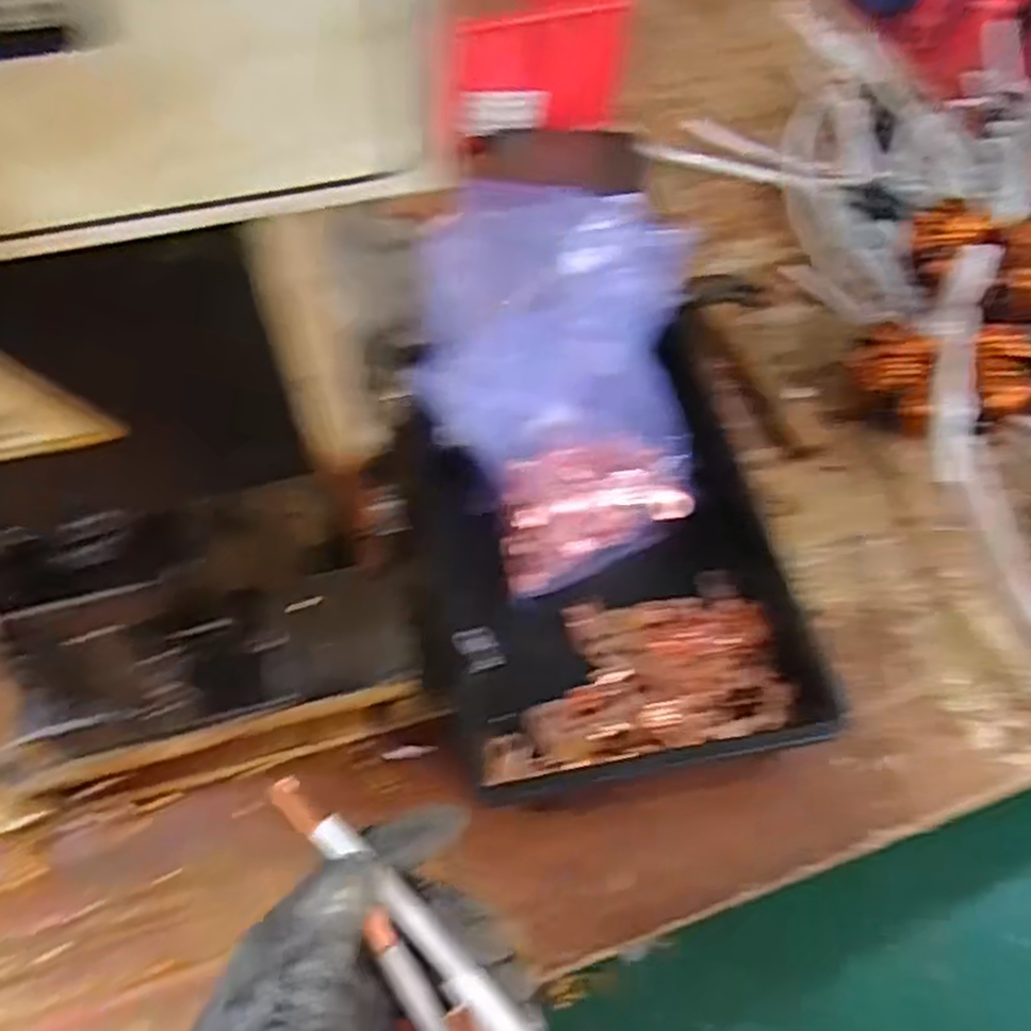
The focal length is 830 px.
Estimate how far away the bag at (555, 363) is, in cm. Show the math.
Endpoints: (534, 184), (545, 595)
Physical span ≈ 31.4 cm
Span in the image = √((545 − 534)² + (595 − 184)²) = 411 px
Distance = focal length × physical span ÷ span in the image = 830 × 31.4 ÷ 411 = 63.4 cm
